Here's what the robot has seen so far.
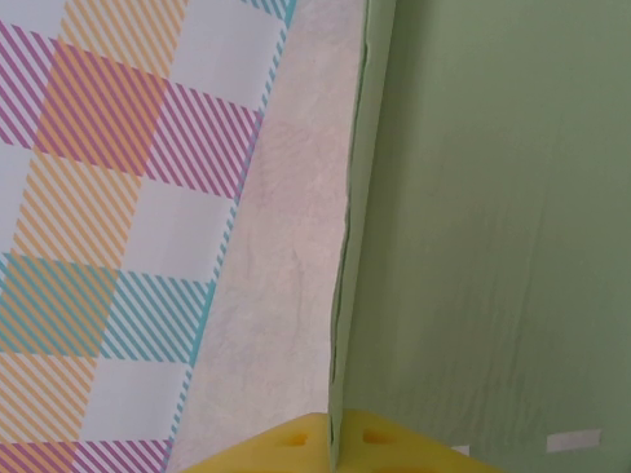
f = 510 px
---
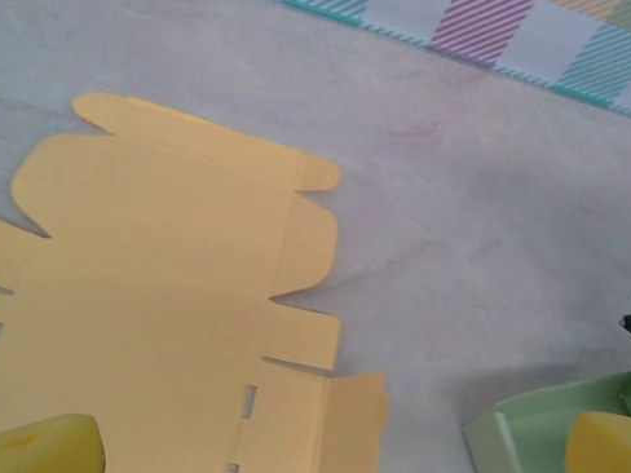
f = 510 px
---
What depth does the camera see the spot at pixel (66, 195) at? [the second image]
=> 33.6 centimeters
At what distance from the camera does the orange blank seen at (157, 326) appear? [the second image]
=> 30.4 centimeters
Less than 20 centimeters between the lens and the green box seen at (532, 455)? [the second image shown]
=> no
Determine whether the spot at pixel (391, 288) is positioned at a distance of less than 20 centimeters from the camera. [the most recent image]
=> no
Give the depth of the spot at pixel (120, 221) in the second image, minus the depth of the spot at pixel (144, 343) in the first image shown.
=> -15.5 centimeters
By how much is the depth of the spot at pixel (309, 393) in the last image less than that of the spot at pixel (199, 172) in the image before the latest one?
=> 17.2 centimeters
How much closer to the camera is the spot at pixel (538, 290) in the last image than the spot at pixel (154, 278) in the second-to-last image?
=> 6.9 centimeters
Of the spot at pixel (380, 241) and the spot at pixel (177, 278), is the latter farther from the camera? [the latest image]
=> no
